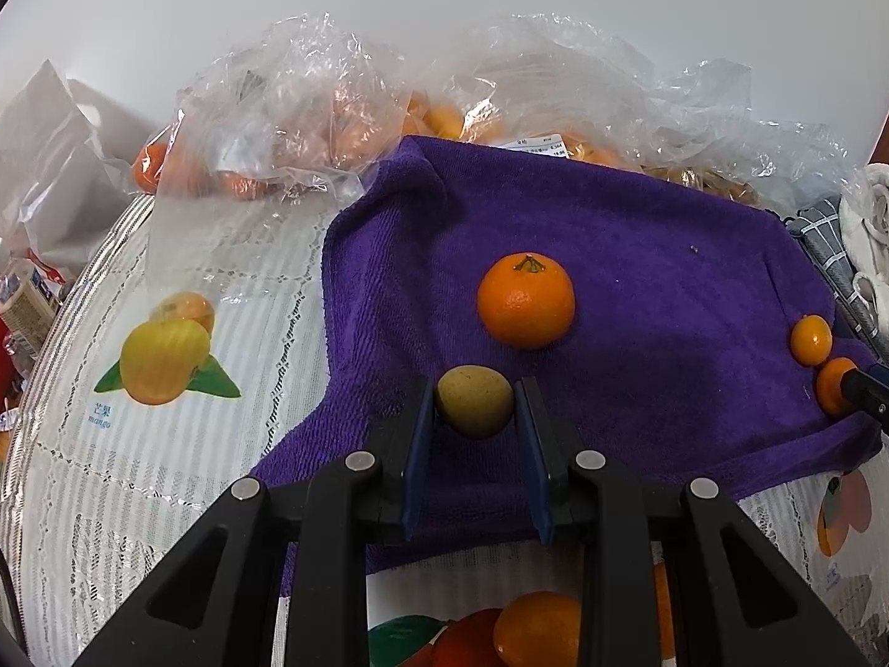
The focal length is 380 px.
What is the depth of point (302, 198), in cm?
22.3
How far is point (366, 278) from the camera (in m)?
0.141
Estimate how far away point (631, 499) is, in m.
0.063
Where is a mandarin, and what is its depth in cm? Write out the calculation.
Location: (526, 300)
Endpoints: (476, 300), (576, 300)
Span in the image = 576 − 476 = 100 px
Actual span ≈ 4.2 cm
Depth = focal length × actual span / span in the image = 380 × 4.2 / 100 = 16.0 cm
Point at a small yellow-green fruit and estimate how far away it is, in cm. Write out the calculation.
Location: (474, 399)
Endpoints: (475, 365), (475, 439)
Span in the image = 439 − 365 = 74 px
Actual span ≈ 2.3 cm
Depth = focal length × actual span / span in the image = 380 × 2.3 / 74 = 11.8 cm
